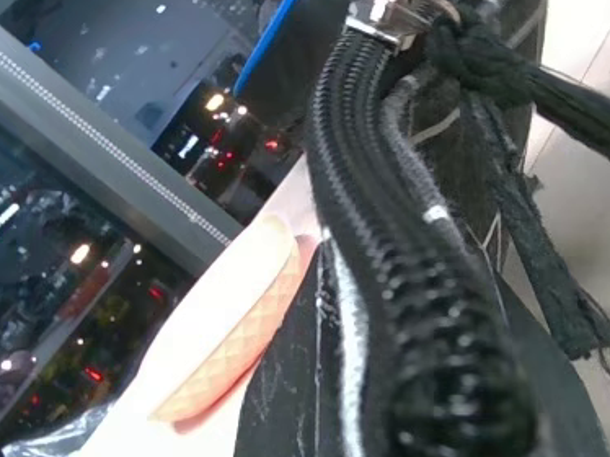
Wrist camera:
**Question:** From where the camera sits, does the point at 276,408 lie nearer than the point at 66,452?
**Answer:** yes

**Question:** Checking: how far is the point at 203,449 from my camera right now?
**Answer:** about 13.9 inches

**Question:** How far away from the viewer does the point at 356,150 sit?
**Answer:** about 2.8 inches

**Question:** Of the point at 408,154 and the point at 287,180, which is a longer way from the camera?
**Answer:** the point at 287,180

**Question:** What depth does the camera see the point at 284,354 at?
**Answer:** about 2.8 inches

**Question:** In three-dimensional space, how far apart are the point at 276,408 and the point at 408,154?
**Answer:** about 1.2 inches

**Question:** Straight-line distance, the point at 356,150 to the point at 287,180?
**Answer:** about 25.3 inches

